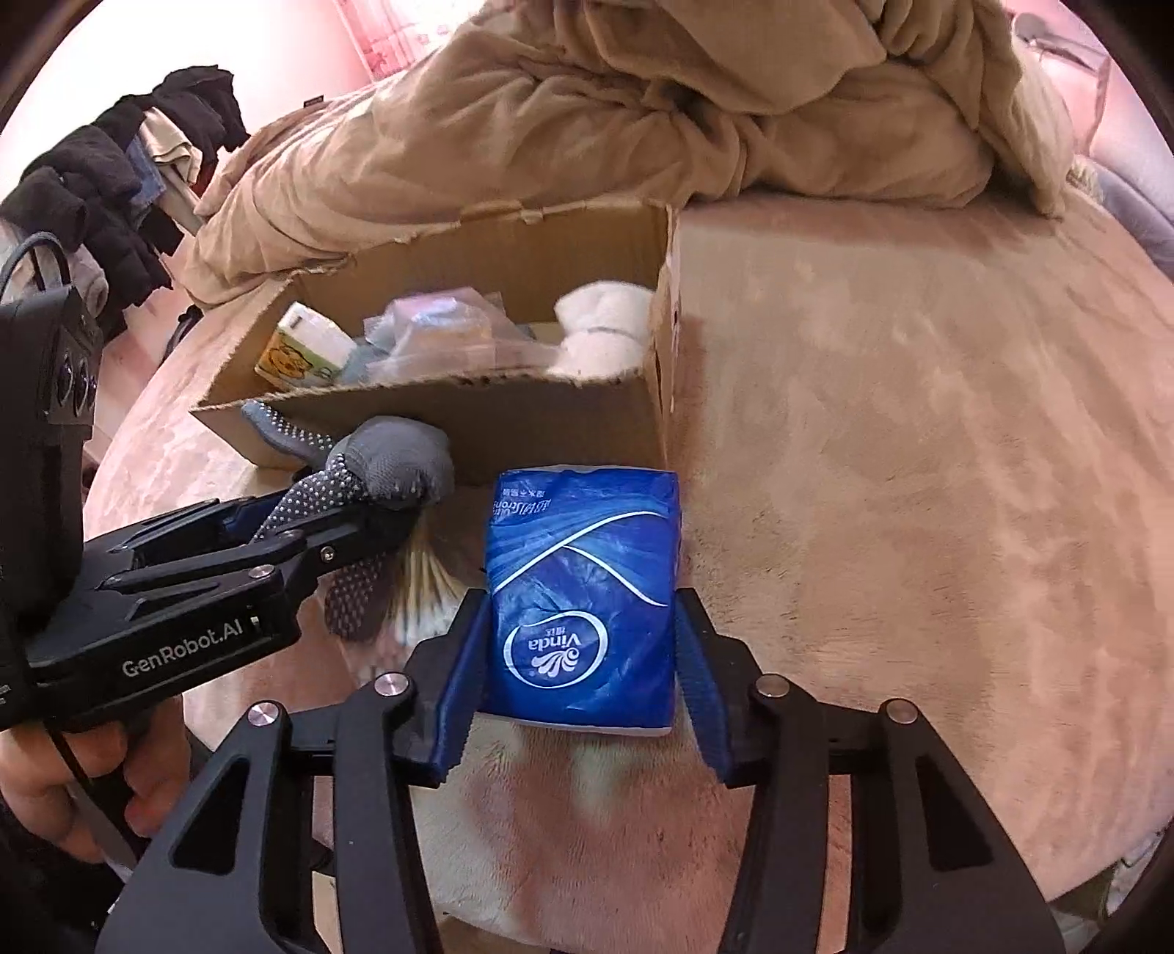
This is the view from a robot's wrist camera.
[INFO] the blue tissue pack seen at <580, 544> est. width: 47 millimetres
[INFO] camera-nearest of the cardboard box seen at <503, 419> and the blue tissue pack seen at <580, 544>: The blue tissue pack
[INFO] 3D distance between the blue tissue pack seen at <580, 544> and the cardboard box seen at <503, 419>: 51 millimetres
